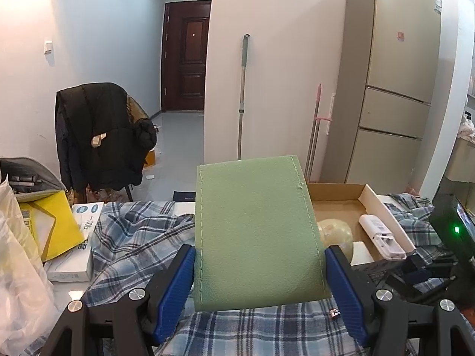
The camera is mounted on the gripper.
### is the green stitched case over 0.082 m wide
no

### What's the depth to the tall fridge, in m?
Roughly 0.992 m from the viewpoint.

